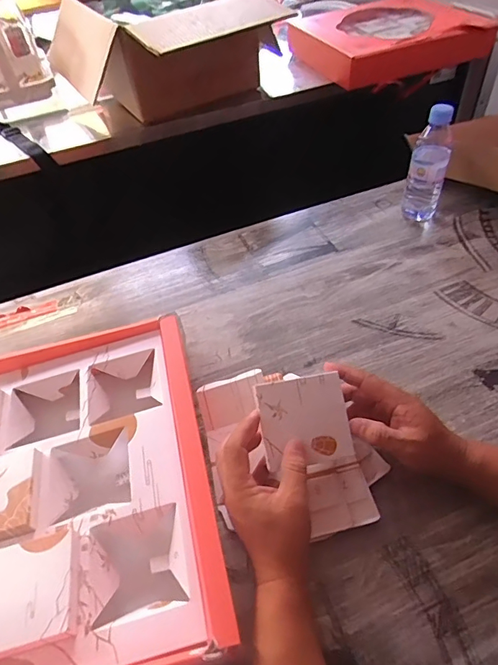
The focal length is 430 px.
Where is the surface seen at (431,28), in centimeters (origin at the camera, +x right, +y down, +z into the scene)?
(41.7, -69.3, 98.6)

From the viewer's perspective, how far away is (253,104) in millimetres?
1017

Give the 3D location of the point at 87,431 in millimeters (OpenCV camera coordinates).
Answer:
(-185, 112, 494)

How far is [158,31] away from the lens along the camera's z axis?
746mm

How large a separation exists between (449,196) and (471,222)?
7.3 cm

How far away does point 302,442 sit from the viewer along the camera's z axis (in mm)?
420

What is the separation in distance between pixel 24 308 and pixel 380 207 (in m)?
0.644

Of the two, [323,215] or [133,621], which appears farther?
[323,215]

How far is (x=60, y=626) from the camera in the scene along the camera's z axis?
0.359m

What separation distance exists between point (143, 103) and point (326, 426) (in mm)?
865

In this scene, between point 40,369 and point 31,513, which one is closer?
point 31,513

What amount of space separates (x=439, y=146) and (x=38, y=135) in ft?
3.114

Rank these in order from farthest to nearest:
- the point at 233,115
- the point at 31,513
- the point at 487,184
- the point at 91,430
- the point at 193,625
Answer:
the point at 233,115
the point at 487,184
the point at 91,430
the point at 31,513
the point at 193,625

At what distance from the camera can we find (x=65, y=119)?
45.55 inches

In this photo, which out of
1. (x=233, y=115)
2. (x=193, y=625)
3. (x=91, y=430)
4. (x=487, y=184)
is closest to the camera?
(x=193, y=625)

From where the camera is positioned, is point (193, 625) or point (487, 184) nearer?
point (193, 625)

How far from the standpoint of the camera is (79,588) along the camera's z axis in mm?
389

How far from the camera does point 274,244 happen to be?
2.496 feet

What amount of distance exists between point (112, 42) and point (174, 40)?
6.53 inches

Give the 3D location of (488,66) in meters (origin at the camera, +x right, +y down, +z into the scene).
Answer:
(0.547, -0.608, 0.987)

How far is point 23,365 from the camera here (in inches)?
22.23

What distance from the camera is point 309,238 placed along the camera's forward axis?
29.95 inches

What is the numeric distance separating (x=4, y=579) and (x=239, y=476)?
0.759ft
